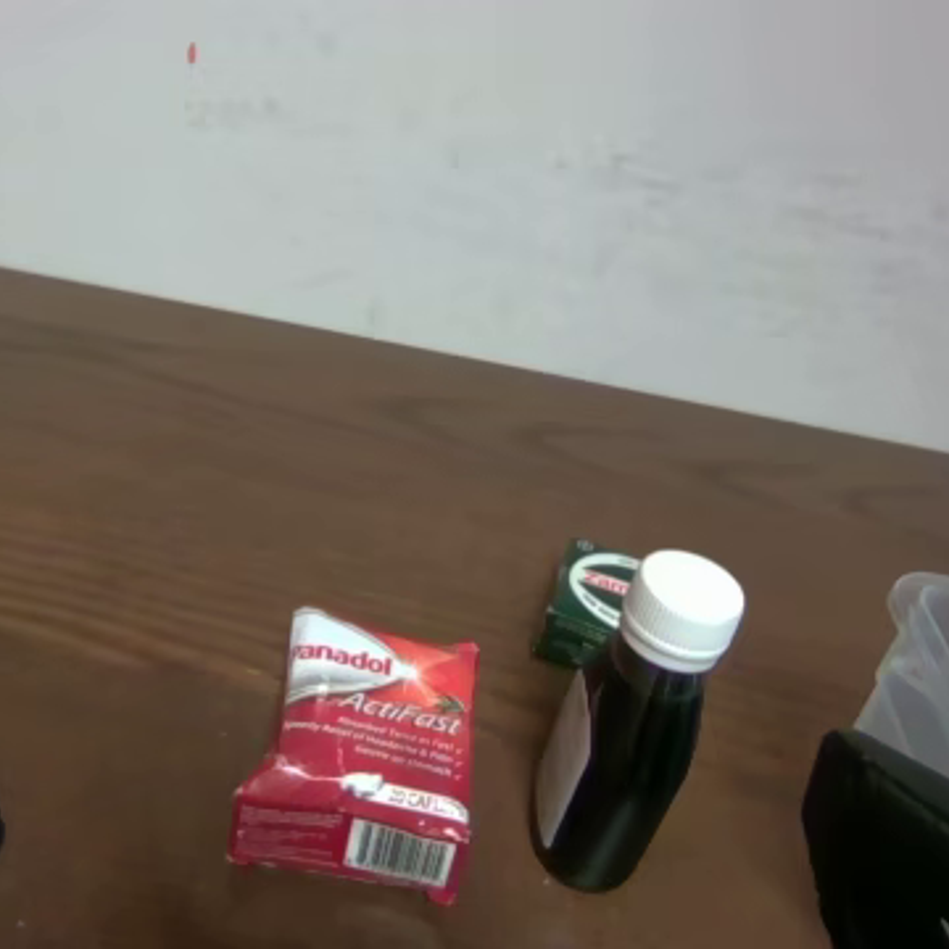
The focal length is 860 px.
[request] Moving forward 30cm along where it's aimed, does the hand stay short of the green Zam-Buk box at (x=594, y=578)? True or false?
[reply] False.
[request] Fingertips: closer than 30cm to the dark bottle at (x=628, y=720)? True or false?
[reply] True.
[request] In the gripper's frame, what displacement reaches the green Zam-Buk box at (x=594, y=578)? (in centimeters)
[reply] 9.2 to the right, then 13.1 down, then 24.4 forward
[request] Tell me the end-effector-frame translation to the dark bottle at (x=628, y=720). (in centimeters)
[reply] 6.9 to the right, then 9.3 down, then 11.3 forward
